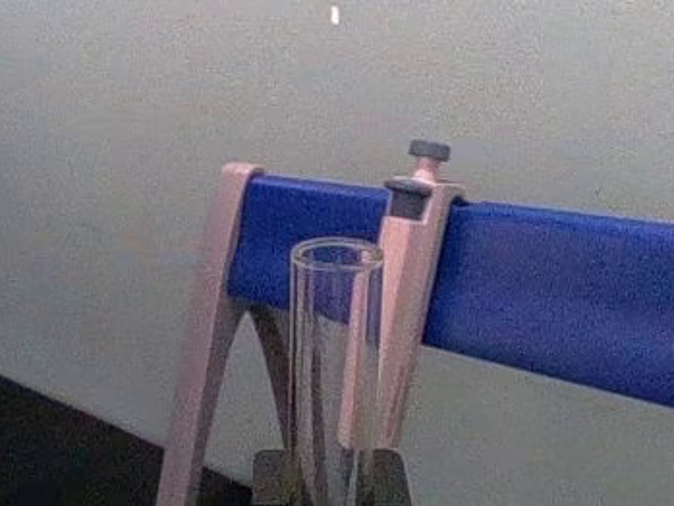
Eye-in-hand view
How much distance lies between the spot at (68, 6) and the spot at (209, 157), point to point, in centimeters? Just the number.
20.4
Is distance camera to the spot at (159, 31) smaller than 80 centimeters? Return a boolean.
true
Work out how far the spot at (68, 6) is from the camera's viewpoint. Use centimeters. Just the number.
64.1
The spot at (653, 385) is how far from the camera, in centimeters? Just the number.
29.4
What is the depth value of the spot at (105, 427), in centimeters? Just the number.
69.7
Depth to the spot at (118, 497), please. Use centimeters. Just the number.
58.6
